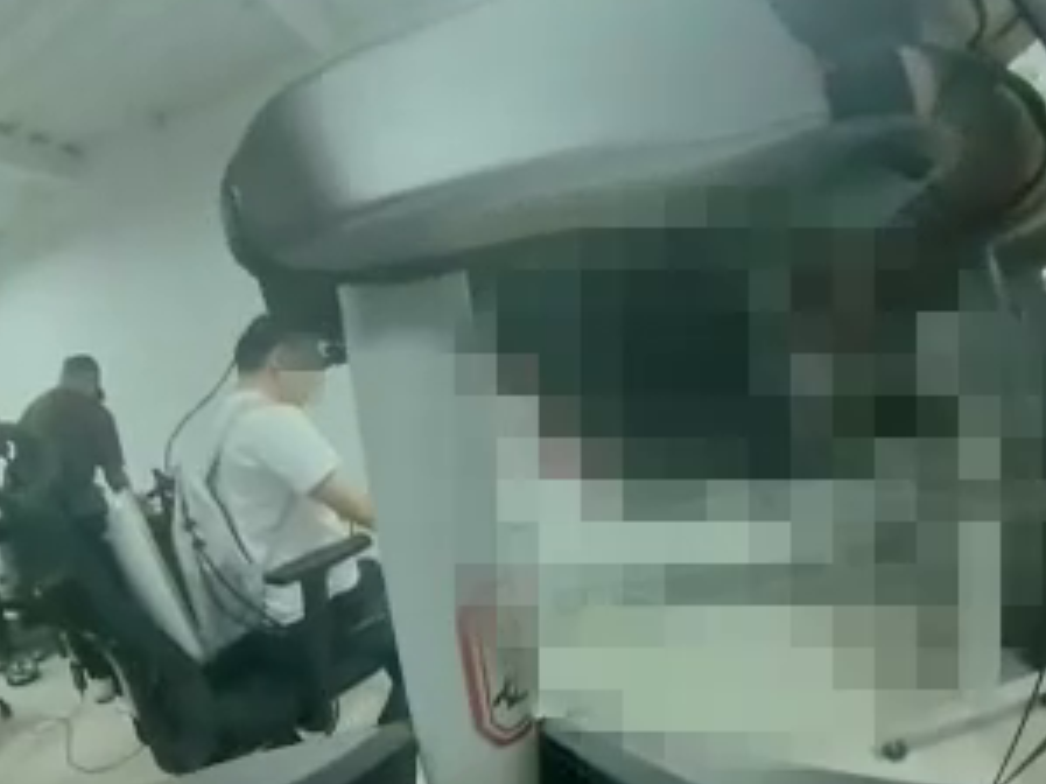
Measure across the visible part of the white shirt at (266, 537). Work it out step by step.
Real span ≈ 52.4 cm
Edge pixels: (246, 393), (279, 621)
Apparent span = √((279 - 246)² + (621 - 393)²) = 230 px
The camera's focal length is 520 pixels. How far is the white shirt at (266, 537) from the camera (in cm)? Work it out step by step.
Depth = focal length · real span / apparent span = 520 · 52.4 / 230 = 118.5 cm
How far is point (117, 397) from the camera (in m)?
2.627
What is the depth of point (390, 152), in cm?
6.5
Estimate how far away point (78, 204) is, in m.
2.629
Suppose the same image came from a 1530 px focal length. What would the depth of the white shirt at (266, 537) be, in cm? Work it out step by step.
Depth = focal length · real span / apparent span = 1530 · 52.4 / 230 = 348.6 cm
